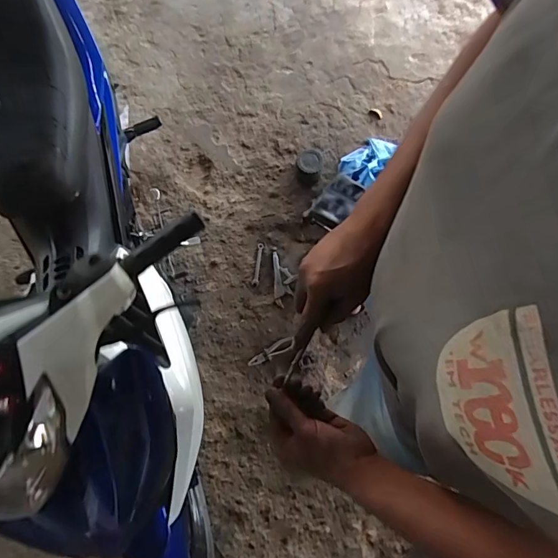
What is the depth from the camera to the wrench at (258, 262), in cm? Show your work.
Opposite edges: (261, 242), (254, 286)
Real size across the view: about 16.4 cm
Apparent size = sqrt((261 - 254)^2 + (286 - 242)^2) = 45 px
Focal length: about 430 px
Distance from the camera = focal length * real size / apparent size = 430 * 16.4 / 45 = 156.7 cm
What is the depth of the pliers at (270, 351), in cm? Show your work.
Opposite edges: (247, 363), (293, 340)
Real size across the view: about 17.6 cm
Apparent size = sqrt((293 - 247)^2 + (363 - 340)^2) = 51 px
Distance from the camera = focal length * real size / apparent size = 430 * 17.6 / 51 = 148.4 cm
